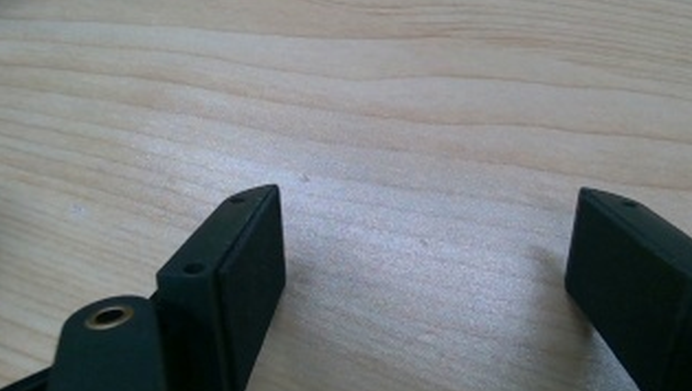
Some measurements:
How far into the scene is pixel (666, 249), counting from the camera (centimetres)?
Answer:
That's 6.5 centimetres.
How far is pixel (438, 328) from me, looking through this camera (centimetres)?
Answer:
It's 9.9 centimetres away.
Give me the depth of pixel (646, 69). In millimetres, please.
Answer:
Its depth is about 133 millimetres.
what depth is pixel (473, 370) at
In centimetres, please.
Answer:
The depth is 9.5 centimetres.
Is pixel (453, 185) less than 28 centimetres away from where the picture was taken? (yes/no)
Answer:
yes
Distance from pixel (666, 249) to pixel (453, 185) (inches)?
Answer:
Best guess: 2.2 inches.
